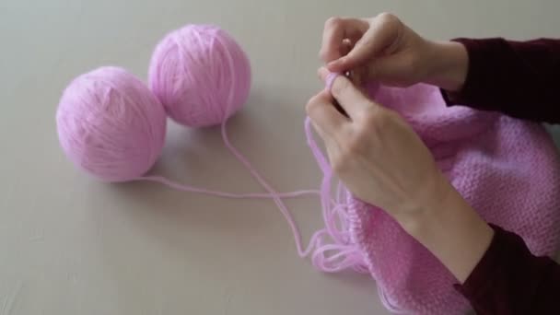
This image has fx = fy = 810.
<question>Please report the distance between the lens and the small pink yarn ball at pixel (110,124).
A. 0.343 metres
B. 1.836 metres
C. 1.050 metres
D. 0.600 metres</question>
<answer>D</answer>
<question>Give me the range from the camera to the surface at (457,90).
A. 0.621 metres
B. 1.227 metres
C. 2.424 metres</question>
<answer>A</answer>
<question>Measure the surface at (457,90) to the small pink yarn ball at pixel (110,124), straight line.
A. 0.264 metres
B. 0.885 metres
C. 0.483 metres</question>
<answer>A</answer>
